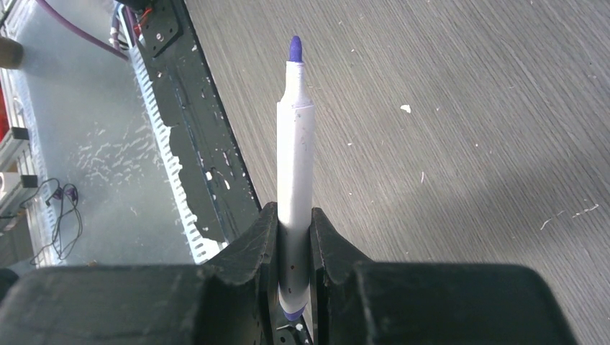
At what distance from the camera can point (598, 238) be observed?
22.0 cm

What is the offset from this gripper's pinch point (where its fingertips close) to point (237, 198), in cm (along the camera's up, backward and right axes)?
(-1.0, -23.4, -7.5)

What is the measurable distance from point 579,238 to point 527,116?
0.319 ft

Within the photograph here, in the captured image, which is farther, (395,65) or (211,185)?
(211,185)

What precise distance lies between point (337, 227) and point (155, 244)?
292mm

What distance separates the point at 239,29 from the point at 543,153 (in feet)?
1.131

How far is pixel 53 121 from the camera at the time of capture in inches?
24.40

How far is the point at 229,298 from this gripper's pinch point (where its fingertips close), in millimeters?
104

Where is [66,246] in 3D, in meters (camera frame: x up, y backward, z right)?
(-0.133, -0.581, -0.443)

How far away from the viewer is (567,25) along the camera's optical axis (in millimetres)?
229

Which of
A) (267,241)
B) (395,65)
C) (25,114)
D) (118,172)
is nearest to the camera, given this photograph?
(267,241)

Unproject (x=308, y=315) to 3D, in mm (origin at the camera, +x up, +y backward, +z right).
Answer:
(-150, -334, 8)

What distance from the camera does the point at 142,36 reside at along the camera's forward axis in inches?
18.84

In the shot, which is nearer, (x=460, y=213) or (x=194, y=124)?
(x=460, y=213)

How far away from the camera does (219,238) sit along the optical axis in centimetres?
39.4

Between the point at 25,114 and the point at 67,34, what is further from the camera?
the point at 25,114

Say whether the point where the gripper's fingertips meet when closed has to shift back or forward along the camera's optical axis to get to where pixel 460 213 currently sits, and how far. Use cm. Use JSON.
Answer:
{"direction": "forward", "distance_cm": 11.3}

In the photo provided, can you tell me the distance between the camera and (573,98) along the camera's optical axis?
227 millimetres

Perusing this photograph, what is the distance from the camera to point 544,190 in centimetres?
23.5

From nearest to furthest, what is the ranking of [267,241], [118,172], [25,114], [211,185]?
[267,241] → [211,185] → [118,172] → [25,114]

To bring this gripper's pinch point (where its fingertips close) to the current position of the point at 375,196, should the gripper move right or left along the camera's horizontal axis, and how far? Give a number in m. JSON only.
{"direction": "right", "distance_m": 0.075}

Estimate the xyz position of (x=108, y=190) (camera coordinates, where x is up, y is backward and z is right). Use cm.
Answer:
(-2.4, -51.9, -32.4)

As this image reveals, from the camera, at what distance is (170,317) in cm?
3.1

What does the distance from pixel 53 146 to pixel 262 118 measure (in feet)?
1.697

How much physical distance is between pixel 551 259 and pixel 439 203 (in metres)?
0.088

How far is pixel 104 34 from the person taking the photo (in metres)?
0.535

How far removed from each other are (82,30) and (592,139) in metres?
0.743
